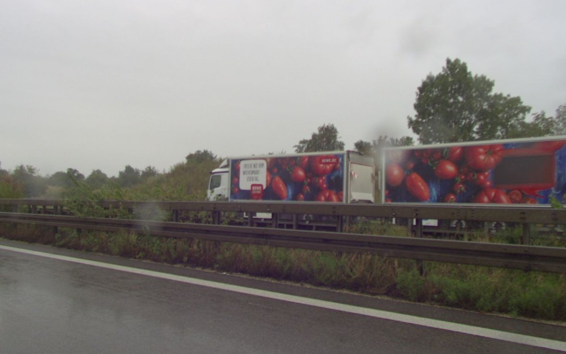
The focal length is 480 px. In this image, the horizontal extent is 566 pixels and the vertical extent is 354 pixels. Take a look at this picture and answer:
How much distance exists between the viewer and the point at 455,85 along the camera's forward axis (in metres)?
53.8

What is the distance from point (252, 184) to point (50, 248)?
565 inches

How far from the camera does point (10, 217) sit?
47.0 feet

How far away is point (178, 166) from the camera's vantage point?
5543 cm

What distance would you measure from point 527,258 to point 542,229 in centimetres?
252

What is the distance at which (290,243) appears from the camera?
26.4 ft

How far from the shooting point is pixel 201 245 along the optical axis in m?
9.82

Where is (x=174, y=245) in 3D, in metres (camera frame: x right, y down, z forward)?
(-2.27, 1.40, 9.80)

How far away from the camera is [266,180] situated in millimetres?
24941

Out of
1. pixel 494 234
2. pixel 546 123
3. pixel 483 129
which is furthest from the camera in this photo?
pixel 483 129

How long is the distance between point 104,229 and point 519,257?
29.0 feet

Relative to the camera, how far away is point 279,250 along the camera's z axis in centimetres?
805

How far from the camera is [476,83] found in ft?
167

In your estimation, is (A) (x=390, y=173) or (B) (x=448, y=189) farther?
(A) (x=390, y=173)

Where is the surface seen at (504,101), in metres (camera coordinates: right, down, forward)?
(24.84, -8.30, 57.00)

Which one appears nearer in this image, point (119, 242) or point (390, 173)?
point (119, 242)

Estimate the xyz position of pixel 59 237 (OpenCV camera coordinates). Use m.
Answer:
(-6.55, 1.73, 13.55)

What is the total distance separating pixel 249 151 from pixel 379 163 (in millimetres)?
7154

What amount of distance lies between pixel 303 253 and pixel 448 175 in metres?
13.0

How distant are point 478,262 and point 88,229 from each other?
355 inches

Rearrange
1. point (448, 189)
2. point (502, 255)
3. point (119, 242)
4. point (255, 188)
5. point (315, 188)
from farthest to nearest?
point (255, 188), point (315, 188), point (448, 189), point (119, 242), point (502, 255)

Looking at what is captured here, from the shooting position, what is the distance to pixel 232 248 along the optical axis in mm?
8951

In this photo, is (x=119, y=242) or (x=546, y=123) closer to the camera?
(x=119, y=242)
